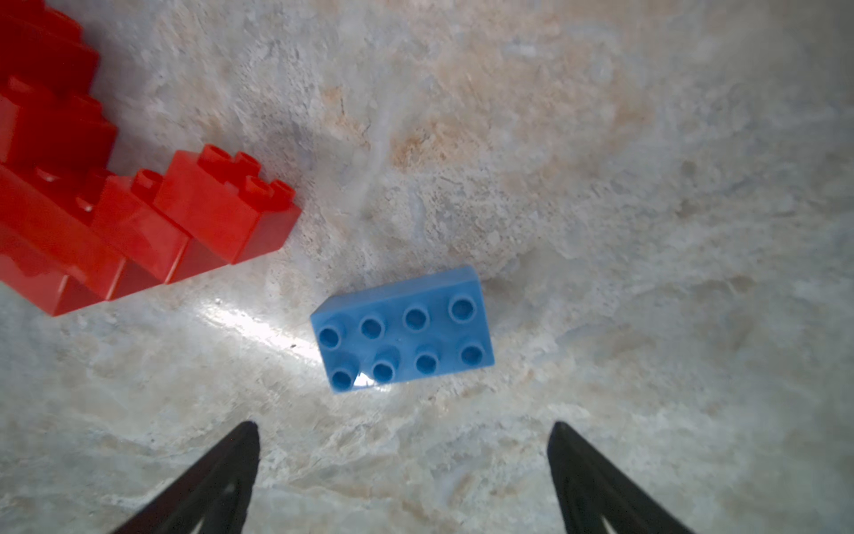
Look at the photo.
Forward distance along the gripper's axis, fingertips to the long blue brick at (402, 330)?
0.026 m.
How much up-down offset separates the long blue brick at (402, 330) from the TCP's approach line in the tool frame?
Up: 0.020 m.
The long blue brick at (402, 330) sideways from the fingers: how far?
Left: 0.003 m.
